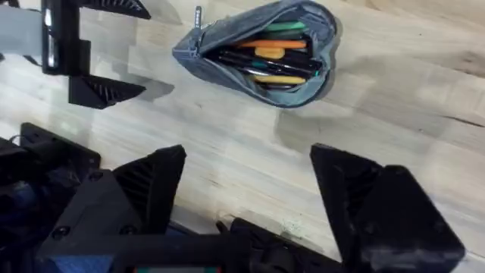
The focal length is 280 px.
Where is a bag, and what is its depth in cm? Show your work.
Location: (235, 29)
Edges: (212, 23), (331, 67)
Apparent span = √((331 − 212)² + (67 − 23)²) = 127 px
Physical span ≈ 16.9 cm
Depth = focal length × physical span ÷ apparent span = 280 × 16.9 ÷ 127 = 37.3 cm
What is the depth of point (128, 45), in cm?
49.0
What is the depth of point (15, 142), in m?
0.62
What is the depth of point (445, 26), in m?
0.35
